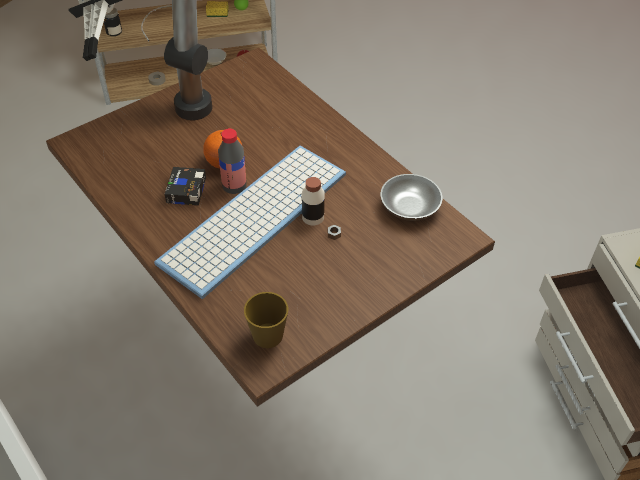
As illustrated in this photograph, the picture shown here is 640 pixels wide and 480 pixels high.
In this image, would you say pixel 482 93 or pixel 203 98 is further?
pixel 482 93

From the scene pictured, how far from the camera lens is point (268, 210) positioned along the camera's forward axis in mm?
1593

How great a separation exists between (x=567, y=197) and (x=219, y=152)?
1749mm

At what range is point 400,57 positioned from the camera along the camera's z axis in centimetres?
347.3

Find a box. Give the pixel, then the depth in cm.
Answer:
[185,186], 162.0 cm

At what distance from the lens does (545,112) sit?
3.234 metres

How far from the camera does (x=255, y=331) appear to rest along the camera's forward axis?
53.12 inches

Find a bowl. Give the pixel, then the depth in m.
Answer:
(411,197), 1.639 m

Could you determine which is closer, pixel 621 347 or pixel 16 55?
pixel 621 347

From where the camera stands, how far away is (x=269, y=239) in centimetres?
155.5

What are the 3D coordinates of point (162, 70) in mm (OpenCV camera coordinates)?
(-681, -733, 3373)

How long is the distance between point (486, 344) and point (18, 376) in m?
1.459

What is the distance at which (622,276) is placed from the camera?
2082 mm

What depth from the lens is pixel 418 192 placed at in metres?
1.644

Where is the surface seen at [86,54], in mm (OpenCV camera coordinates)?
(-422, -336, 1412)

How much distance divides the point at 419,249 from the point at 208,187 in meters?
0.466

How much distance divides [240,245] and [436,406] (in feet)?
3.502

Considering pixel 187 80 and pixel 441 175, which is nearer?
pixel 187 80

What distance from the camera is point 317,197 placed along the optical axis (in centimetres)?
153.6
